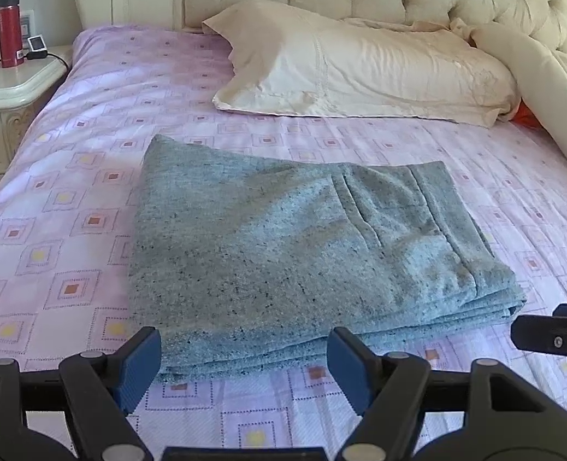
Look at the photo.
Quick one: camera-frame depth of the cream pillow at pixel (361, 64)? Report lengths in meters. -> 0.62 meters.
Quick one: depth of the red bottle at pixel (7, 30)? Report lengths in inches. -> 26 inches.
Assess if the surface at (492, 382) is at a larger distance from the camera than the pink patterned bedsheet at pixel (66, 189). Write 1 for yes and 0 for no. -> 0
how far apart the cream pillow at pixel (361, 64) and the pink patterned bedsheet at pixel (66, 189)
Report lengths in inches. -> 19 inches.
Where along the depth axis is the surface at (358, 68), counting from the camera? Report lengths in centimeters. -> 62 centimeters.
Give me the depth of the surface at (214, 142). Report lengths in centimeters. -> 46 centimeters.
